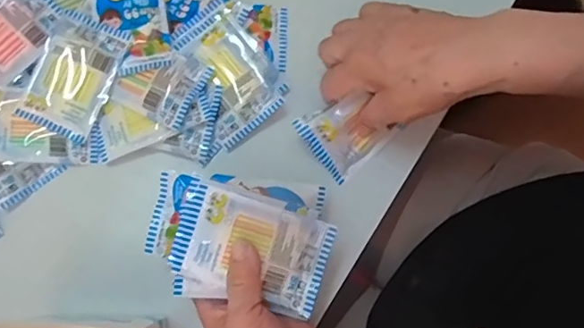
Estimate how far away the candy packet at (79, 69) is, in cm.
42.9
